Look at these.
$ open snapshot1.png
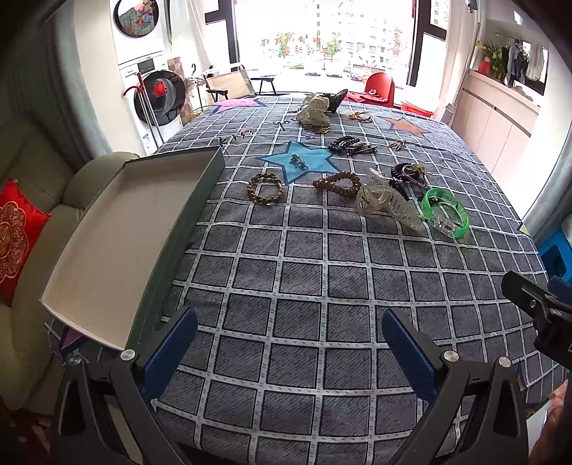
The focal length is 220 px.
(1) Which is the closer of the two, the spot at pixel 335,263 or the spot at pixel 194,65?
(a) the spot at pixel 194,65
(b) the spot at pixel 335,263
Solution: b
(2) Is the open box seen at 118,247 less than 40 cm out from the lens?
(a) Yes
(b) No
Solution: a
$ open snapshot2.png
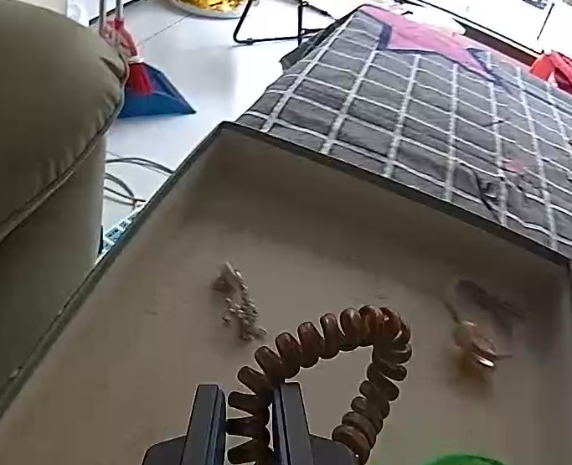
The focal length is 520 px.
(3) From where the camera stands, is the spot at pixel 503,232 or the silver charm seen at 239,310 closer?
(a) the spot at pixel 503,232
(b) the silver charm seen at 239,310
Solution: b
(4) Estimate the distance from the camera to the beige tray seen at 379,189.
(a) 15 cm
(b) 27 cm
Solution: b
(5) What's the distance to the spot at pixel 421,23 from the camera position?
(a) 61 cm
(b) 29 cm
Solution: a
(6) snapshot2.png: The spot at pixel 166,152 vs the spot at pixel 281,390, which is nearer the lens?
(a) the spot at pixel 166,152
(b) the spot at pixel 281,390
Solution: b
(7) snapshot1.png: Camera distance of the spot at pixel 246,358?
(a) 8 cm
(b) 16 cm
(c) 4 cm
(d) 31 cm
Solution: b
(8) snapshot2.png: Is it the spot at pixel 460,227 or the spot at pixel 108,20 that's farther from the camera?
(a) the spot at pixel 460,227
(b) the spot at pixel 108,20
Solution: b
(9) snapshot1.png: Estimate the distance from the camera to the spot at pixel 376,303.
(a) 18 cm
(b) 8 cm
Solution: a
